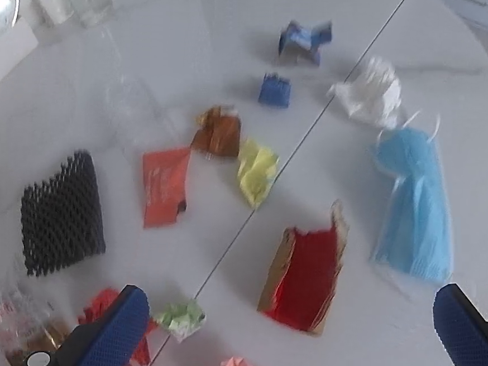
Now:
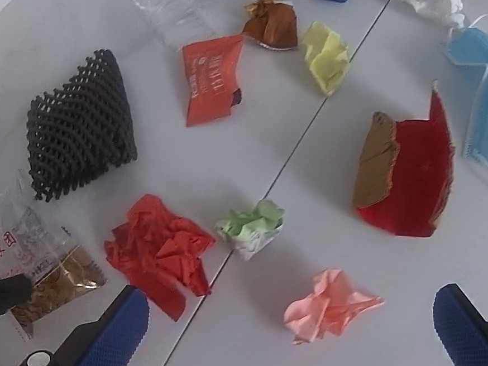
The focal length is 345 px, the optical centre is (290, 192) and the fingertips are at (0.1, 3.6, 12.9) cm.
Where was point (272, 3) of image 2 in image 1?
[219, 115]
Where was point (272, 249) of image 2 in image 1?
[199, 335]
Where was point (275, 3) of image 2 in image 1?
[221, 114]
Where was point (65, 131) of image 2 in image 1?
[50, 224]
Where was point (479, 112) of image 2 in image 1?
[392, 218]
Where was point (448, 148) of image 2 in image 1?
[332, 268]
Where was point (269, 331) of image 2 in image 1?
out of view
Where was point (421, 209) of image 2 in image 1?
[305, 318]
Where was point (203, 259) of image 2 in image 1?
[148, 339]
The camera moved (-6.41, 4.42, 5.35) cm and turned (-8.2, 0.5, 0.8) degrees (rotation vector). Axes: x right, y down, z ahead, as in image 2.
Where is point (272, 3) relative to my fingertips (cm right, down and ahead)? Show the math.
Same point in image 1: (219, 115)
Lens distortion: significant, but it mostly cancels in the depth
With the camera's turn undone = (219, 115) rotated by (8.2, -0.5, -0.8) degrees = (211, 62)
Shift in x = 211 - 272 = -61 px
Pixels from centre = 211 - 290 = -79 px
Depth = (focal length * move right - pixels from centre * move ahead) / shift = (345 * (-6.41) - (-79) * 5.35) / (-61) = (-2211.45 - (-422.65)) / (-61) = -1788.8 / (-61) = 29.3 cm
Right of the camera: about -1.7 cm
Down from the camera: about -18.0 cm
From the fingertips = (right, down, depth) - fingertips = (-1.7, -18.0, 29.3) - (0.1, 3.6, 12.9) = (-1.8, -21.6, 16.4) cm
Would the fingertips close on that exact spot? no
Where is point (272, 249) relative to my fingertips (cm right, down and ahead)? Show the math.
Same point in image 1: (199, 335)
Lens distortion: too large to triangulate
Depth by eye: about 22.2 cm
Right of the camera = (x - centre x) * depth / focal length = (272 - 290) * 22.2 / 345 = -1.2 cm
Down from the camera = (y - centre y) * depth / focal length = (249 - 192) * 22.2 / 345 = 3.7 cm
From the fingertips = (right, down, depth) - fingertips = (-1.2, 3.7, 22.2) - (0.1, 3.6, 12.9) = (-1.3, 0.1, 9.3) cm
Would the fingertips close on that exact spot? no
